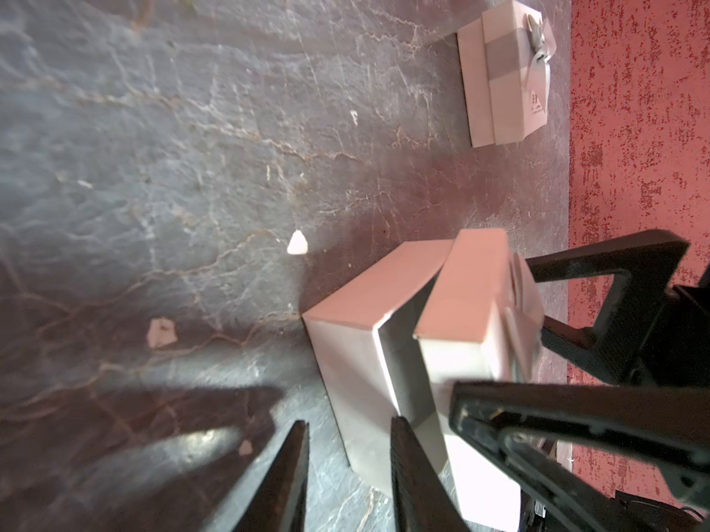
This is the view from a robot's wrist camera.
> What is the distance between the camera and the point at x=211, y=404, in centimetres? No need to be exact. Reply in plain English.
In this image, the depth of the point at x=211, y=404 is roughly 9cm.
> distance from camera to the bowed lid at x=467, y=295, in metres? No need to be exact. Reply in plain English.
The distance from the camera to the bowed lid at x=467, y=295 is 0.09m.
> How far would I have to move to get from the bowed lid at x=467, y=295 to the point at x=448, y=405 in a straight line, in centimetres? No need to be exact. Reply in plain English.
From the bowed lid at x=467, y=295 to the point at x=448, y=405 it is 3cm.
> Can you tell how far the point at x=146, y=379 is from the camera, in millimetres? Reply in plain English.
The point at x=146, y=379 has a depth from the camera of 73mm.
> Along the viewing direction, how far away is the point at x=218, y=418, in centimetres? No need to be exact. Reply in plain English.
The point at x=218, y=418 sits 9cm from the camera.
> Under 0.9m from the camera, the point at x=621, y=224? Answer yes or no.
Yes
